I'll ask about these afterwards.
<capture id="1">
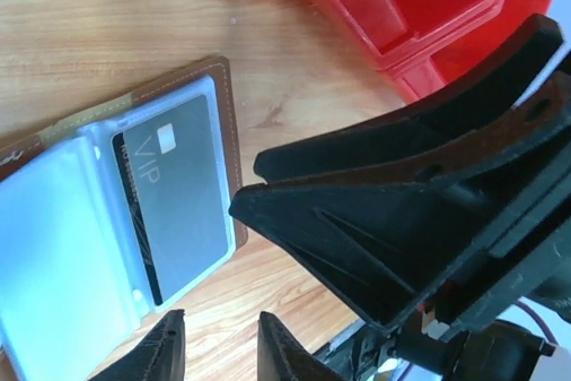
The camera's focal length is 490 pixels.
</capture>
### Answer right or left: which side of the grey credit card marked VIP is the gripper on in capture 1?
Right.

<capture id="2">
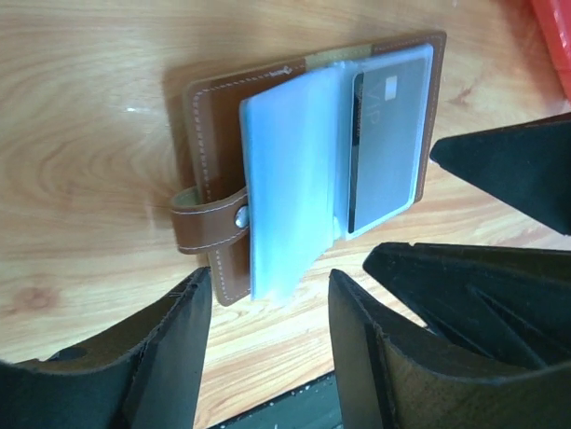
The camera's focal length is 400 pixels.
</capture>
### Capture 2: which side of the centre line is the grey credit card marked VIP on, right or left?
Right.

